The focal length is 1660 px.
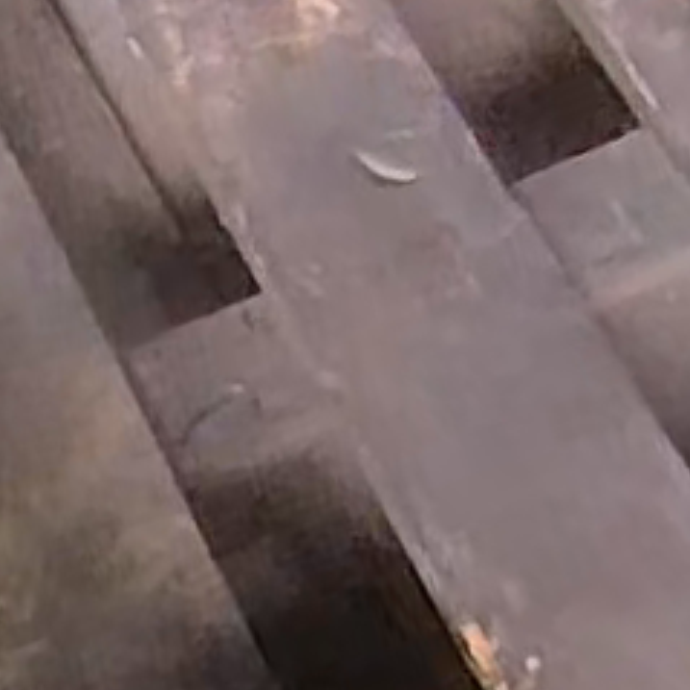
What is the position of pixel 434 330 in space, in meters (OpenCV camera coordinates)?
(0.032, -0.006, 0.606)

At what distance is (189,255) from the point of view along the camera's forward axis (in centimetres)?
72.7

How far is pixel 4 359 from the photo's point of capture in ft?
1.952

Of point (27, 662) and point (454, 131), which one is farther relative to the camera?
point (454, 131)

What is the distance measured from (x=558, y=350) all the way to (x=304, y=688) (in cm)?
16.6

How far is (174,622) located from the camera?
1.855 feet

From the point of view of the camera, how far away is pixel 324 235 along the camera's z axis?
61.5 centimetres

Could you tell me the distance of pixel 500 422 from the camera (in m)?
0.601

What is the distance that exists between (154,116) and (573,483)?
0.211 metres

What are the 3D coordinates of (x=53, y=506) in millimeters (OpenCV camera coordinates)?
(-101, 56, 578)

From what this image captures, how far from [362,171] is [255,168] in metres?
0.041

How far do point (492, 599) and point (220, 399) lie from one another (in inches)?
4.70

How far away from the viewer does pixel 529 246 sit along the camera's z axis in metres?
0.617

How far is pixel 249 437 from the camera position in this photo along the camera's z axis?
0.615 meters

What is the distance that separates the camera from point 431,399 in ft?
1.969

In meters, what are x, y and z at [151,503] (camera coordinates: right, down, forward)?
(-0.067, 0.055, 0.578)

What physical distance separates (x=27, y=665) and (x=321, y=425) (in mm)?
133

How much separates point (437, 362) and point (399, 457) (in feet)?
0.121

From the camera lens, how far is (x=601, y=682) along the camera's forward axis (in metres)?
0.578
